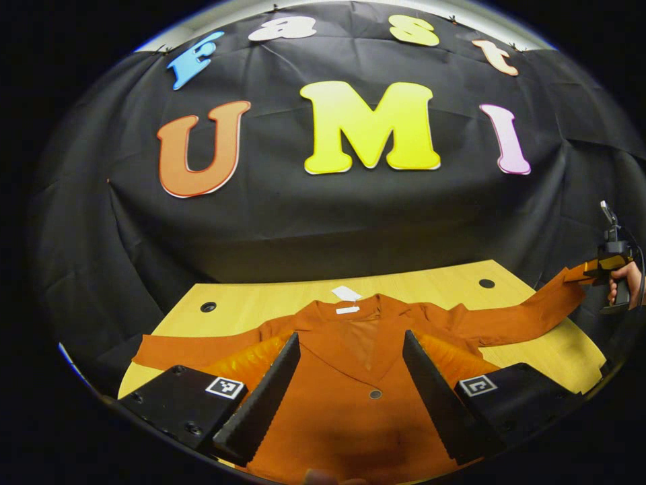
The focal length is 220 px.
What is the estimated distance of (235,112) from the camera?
0.45 meters

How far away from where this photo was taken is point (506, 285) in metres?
0.46

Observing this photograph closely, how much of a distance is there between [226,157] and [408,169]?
47.6 cm

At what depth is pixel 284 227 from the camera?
0.55m

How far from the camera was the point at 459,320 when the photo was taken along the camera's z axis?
1.212 ft

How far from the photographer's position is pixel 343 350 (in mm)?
348

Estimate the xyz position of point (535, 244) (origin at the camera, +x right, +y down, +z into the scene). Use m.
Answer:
(0.829, 0.001, 0.539)

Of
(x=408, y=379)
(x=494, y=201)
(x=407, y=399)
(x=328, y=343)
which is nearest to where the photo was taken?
(x=407, y=399)

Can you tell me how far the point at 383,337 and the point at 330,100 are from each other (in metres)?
0.63

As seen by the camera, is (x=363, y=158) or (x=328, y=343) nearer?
(x=328, y=343)

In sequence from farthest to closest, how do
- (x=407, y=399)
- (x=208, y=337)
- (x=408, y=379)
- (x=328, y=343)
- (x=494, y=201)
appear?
(x=494, y=201) > (x=208, y=337) > (x=328, y=343) > (x=408, y=379) > (x=407, y=399)

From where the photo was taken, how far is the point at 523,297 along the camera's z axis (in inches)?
15.19

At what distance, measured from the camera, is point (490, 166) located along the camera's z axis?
44.7 cm

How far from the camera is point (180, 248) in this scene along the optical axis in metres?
0.60

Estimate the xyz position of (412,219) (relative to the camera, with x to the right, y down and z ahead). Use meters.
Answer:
(0.237, -0.070, 0.534)

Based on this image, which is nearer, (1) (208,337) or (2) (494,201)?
(1) (208,337)

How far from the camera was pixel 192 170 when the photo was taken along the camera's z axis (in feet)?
1.65

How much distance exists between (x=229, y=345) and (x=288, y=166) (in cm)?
49.0

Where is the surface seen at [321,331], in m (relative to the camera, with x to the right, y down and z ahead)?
(-0.008, 0.207, 0.412)

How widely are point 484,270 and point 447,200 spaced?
31.5cm

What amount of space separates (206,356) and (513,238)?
39.31 inches

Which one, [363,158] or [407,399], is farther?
[363,158]

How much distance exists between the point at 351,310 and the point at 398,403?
0.943ft
